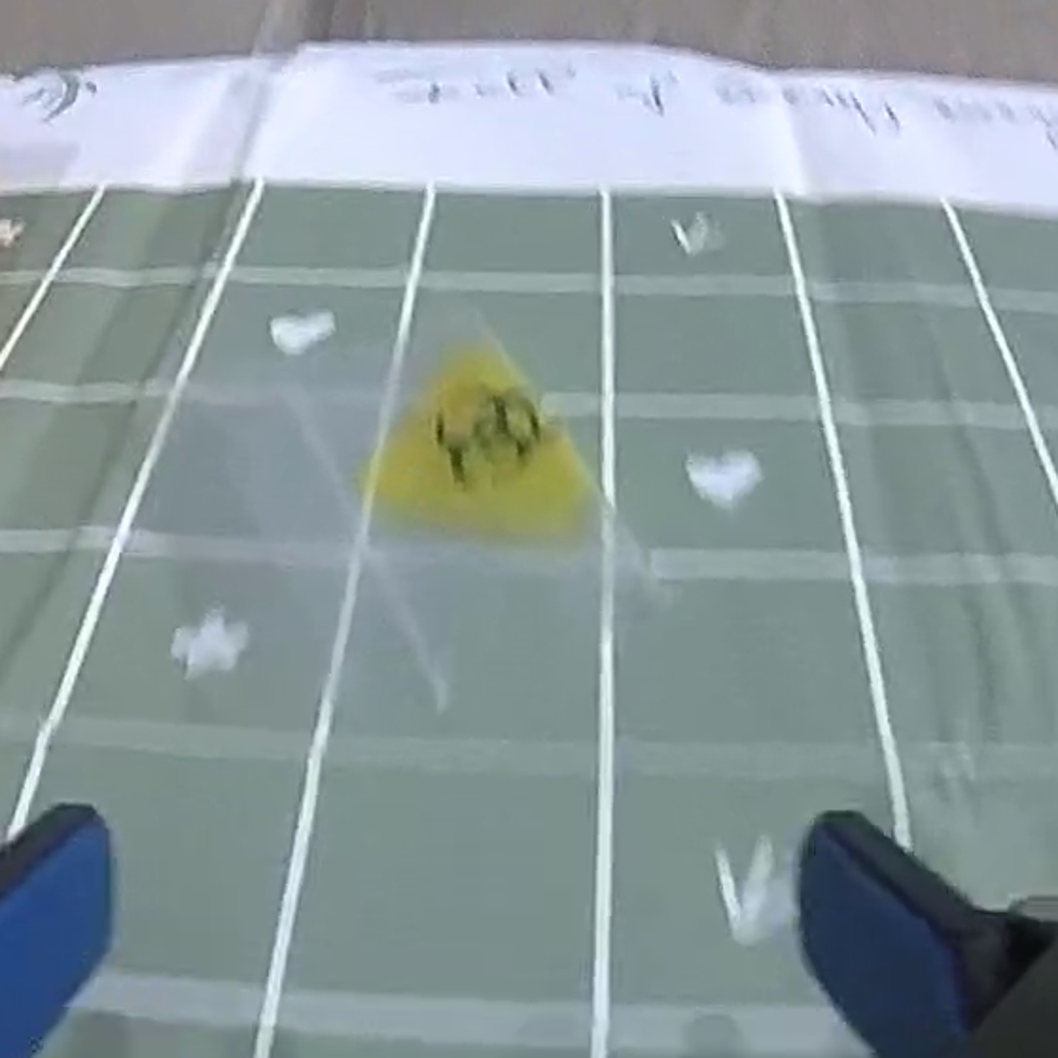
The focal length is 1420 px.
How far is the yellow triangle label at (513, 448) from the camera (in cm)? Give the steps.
Actual size: about 4.0 cm
Opposite edges: (391, 428), (583, 460)
Size in pixels = sqrt((583 - 391)^2 + (460 - 428)^2) = 195 px
Depth = focal length * actual size / size in pixels = 1420 * 4.0 / 195 = 29.1 cm
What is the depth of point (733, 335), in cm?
31.2
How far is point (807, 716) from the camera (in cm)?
22.8
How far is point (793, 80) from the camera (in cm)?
42.3
